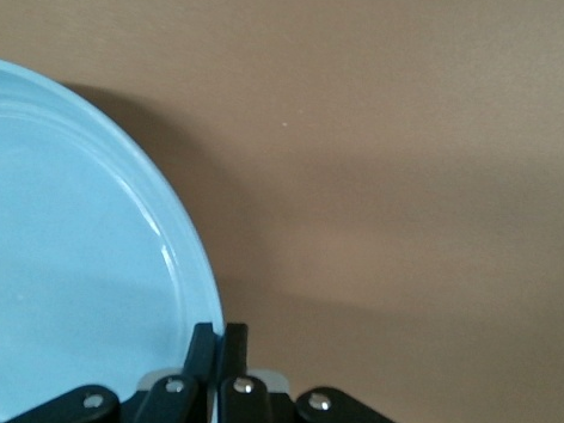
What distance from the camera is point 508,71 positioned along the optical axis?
7.26 inches

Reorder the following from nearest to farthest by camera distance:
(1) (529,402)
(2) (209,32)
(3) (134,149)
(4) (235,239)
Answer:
1. (3) (134,149)
2. (2) (209,32)
3. (4) (235,239)
4. (1) (529,402)

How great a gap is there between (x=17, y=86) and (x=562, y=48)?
0.673 feet

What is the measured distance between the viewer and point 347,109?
0.616 ft

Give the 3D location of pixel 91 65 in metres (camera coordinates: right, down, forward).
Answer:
(-0.078, -0.060, 0.182)

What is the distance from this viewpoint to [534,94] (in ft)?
0.613

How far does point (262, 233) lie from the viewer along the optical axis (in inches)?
7.88

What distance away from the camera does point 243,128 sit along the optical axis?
0.189m

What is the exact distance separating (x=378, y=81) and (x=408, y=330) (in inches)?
4.32

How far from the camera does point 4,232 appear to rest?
18.5 centimetres

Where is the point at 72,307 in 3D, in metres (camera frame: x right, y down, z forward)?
(-0.089, 0.041, 0.193)

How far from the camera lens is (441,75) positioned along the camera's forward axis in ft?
0.606

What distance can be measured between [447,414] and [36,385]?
0.612 feet

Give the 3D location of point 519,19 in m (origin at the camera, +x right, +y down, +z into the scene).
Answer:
(0.092, -0.074, 0.179)

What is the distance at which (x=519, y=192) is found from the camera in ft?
0.645

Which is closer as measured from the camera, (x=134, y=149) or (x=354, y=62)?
(x=134, y=149)

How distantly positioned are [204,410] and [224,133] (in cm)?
10.6

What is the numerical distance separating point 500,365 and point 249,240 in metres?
0.126

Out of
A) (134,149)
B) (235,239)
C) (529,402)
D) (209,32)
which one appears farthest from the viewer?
(529,402)

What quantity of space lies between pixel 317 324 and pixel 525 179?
107 millimetres

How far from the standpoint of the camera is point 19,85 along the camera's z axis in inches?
5.99

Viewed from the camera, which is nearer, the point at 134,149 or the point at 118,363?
the point at 134,149
